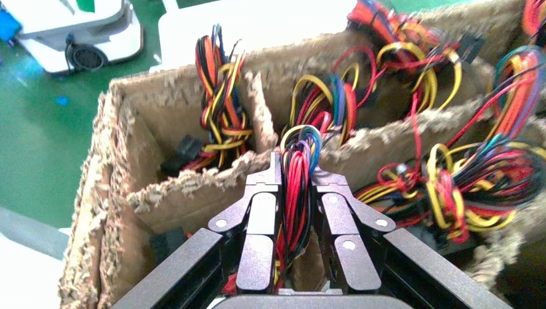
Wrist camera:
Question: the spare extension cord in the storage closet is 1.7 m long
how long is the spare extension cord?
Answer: 1.7 m

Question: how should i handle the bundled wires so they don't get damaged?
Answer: grip the bundle gently, don't yank single strands

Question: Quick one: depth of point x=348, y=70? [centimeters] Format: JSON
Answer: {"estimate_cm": 25.1}

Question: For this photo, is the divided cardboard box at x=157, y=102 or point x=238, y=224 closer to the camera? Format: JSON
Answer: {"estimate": "point x=238, y=224"}

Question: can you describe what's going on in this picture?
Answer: a two-fingered gripper is holding a bundle of colorful wires over a worn cardboard box. the box is split into compartments, and several of them hold more bundled wires. there's a green surface and a white object with a round dark part in the background.

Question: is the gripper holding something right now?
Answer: yes, it's got something pinched between its fingers.

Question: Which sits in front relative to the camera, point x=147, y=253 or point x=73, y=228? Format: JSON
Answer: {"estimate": "point x=73, y=228"}

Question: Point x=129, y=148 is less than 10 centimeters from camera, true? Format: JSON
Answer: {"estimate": false}

